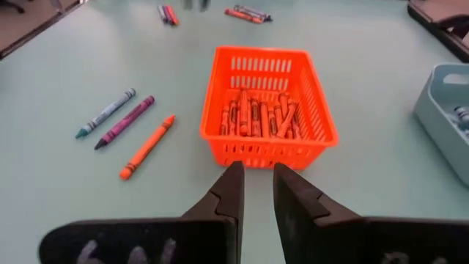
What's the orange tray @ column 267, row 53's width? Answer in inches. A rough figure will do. Something like 4in.
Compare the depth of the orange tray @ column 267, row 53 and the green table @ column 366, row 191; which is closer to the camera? I'd say the green table.
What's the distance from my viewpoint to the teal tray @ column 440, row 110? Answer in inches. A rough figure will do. Around 10in.
